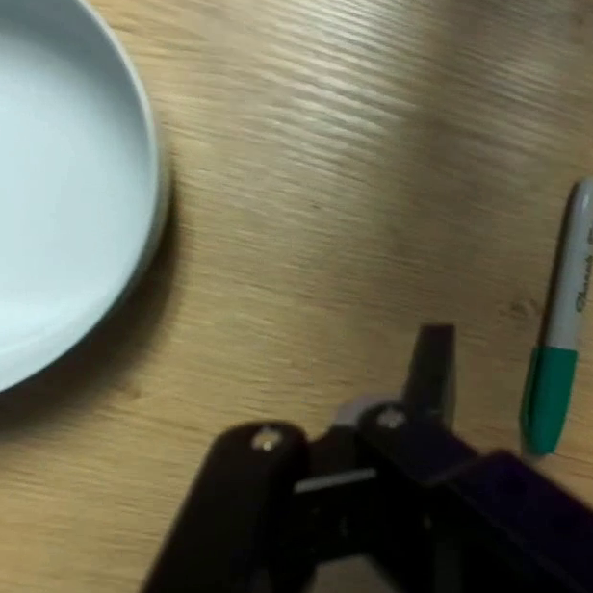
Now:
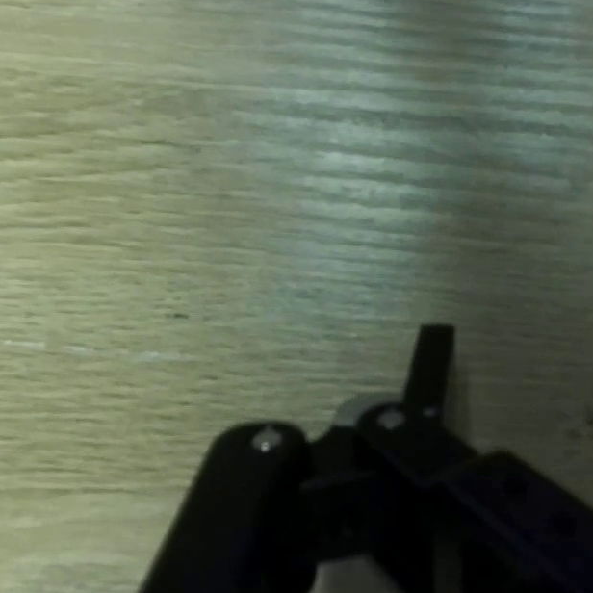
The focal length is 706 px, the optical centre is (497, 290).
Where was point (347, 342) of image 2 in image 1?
[399, 240]
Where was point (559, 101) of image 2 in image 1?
[535, 139]
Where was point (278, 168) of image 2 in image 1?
[381, 140]
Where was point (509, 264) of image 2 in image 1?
[490, 219]
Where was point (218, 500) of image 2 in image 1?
on the gripper
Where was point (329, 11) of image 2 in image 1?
[425, 59]
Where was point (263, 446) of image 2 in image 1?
on the gripper
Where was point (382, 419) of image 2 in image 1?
on the gripper
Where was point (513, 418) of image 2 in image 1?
[474, 297]
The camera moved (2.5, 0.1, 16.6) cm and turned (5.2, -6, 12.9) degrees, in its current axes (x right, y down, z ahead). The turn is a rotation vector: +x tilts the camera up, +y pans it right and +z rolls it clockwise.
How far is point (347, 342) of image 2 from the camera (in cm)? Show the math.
Match in image 1: (399, 240)
Lens distortion: small
Without the rotation = (399, 240) rotated by (-5.2, 6, -12.9) degrees = (472, 318)
Parallax in x = 472 − 347 = 125 px
Pixels from centre = 472 − 497 = -25 px
Depth = (focal length × move right − pixels from centre × move ahead) / parallax = (706 × 2.5 − (-25) × 16.6) / 125 = (1765 − (-415)) / 125 = 2180 / 125 = 17.4 cm
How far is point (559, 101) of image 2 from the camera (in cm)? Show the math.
Match in image 1: (535, 139)
Lens distortion: small
Without the rotation = (535, 139) rotated by (-5.2, 6, -12.9) degrees = (581, 191)
Parallax in y = 191 − 101 = 90 px
Pixels from centre = 191 − 290 = -99 px
Depth = (focal length × move down − pixels from centre × move ahead) / parallax = (706 × 0.1 − (-99) × 16.6) / 90 = (70.6 − (-1643.4)) / 90 = 1714 / 90 = 19.0 cm
